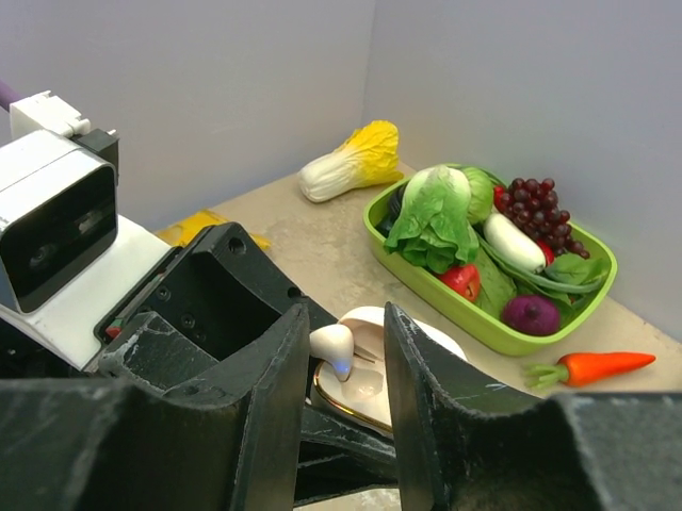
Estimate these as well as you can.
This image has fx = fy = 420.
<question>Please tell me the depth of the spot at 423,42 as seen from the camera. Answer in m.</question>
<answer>Its depth is about 0.750 m.</answer>
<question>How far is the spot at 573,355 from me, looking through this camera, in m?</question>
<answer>Maybe 0.560 m.</answer>
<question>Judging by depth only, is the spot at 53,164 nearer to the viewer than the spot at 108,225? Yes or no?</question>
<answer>yes</answer>
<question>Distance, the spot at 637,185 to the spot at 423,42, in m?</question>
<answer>Around 0.431 m, point to point.</answer>
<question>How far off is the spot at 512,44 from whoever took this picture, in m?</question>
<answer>Looks like 0.635 m.</answer>
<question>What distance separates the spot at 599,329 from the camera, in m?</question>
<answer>Somewhere near 0.638 m.</answer>
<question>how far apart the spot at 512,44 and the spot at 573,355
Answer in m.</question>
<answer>0.468 m or so.</answer>
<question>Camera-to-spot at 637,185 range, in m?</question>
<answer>Somewhere near 0.588 m.</answer>
